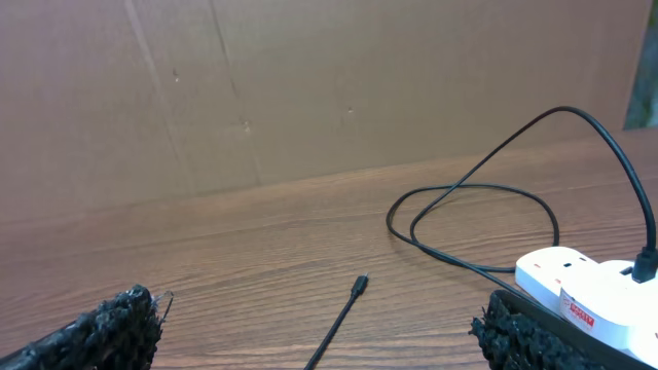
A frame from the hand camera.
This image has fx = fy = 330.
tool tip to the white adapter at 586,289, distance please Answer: It's 9.8 in.
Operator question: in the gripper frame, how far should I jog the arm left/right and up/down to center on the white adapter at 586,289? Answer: Move 7.6 in to the right and 4.0 in down.
